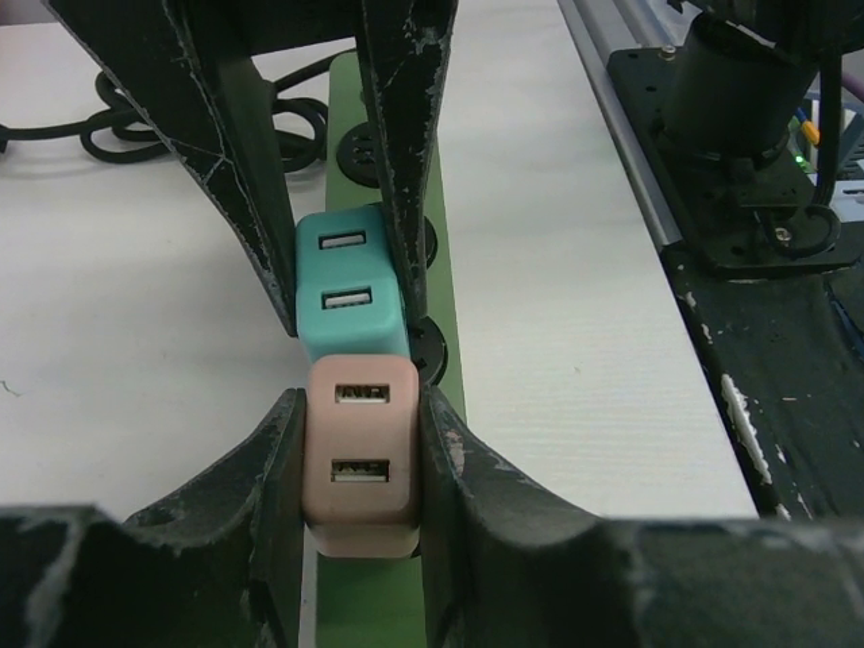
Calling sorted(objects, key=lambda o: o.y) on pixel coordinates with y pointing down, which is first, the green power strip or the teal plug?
the teal plug
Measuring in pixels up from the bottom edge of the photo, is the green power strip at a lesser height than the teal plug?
yes
